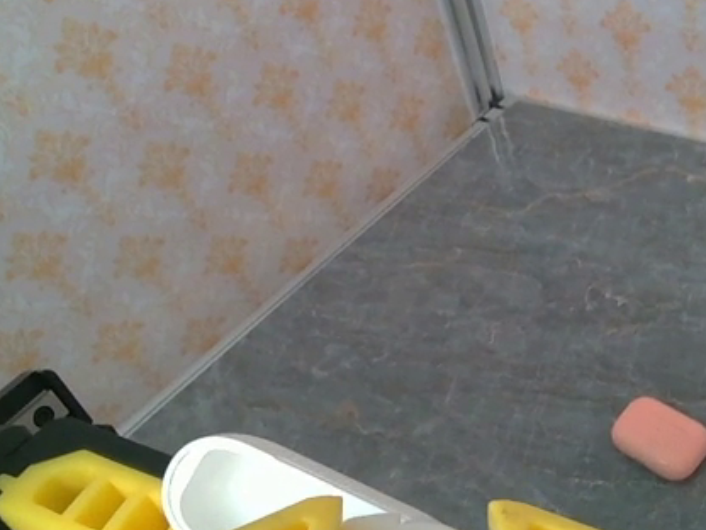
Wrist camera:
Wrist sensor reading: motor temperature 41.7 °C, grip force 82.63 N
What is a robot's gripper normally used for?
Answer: Grasping and holding things
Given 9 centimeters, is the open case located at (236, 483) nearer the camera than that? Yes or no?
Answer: no
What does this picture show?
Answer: A gripper with yellow fingers is over a grey marbled surface with a small pink object and an open white container on it, beside walls with an orange floral pattern.
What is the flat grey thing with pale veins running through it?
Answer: It is a surface with a marble-like pattern.
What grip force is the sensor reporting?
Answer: The grip force is 82.63 N.
